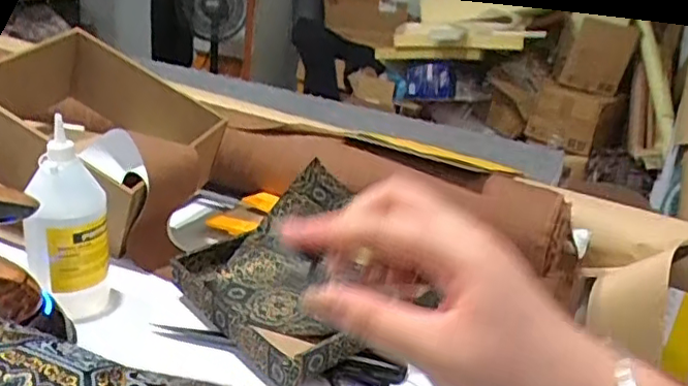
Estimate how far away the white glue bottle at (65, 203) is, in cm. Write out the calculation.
Endpoints: (61, 115), (71, 319)
Real size ~ 20.0 cm
Size in pixels = sqrt((71 - 61)**2 + (319 - 115)**2) = 204 px
Focal length ~ 620 px
Depth = focal length * real size / size in pixels = 620 * 20.0 / 204 = 60.8 cm
